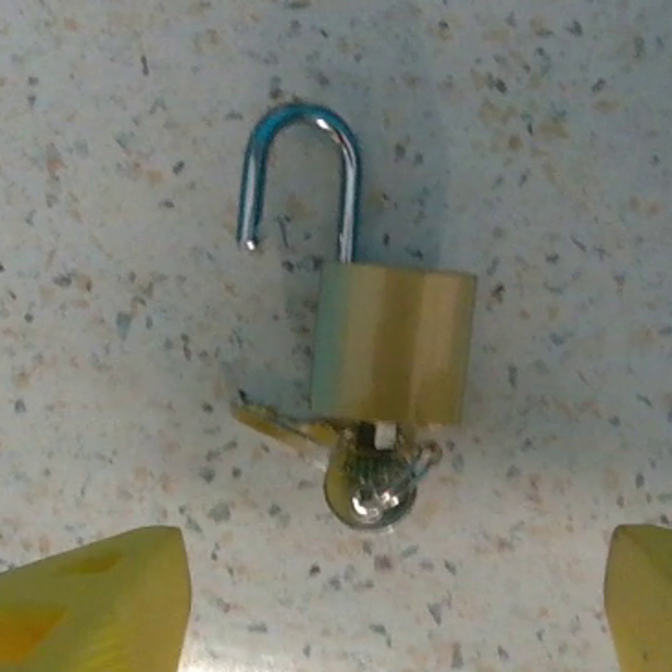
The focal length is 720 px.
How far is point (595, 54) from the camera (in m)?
0.12
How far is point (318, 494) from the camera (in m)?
0.12
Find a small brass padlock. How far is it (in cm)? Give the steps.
Location: (393, 324)
Edge pixels: (350, 524), (358, 151)
Size in pixels = √((358 - 350)² + (524 - 151)²) = 373 px
True size ≈ 6.2 cm
Depth = focal length × true size / size in pixels = 720 × 6.2 / 373 = 12.0 cm
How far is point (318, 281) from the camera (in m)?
0.12
